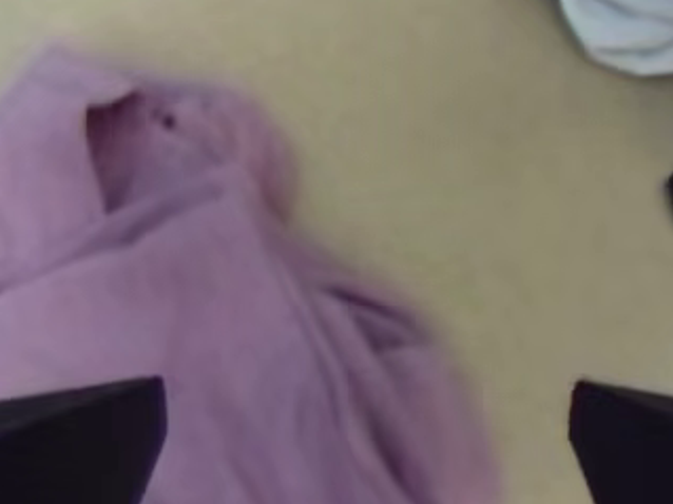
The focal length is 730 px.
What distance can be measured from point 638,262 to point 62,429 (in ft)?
0.874

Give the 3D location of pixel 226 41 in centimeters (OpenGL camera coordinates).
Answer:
(-4.4, 8.4, -28.0)

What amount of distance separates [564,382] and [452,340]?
4.8 cm

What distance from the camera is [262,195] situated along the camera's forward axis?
24.4cm

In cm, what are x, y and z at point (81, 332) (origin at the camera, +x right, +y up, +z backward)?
(-6.8, -2.2, -18.6)

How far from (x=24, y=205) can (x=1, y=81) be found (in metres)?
0.081

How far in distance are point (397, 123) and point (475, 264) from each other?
0.064 meters

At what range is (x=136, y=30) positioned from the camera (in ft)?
0.888

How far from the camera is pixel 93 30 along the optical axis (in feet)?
0.872

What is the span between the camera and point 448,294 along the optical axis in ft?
0.861

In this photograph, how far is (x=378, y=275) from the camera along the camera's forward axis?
10.17 inches

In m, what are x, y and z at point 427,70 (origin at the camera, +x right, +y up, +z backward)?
(0.038, 0.077, -0.300)

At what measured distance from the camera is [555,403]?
0.843ft

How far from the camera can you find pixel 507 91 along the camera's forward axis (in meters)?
0.308

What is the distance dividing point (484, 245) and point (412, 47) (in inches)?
3.67

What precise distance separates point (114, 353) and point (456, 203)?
147 millimetres

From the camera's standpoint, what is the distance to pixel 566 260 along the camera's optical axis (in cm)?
28.2

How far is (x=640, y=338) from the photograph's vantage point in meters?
0.278
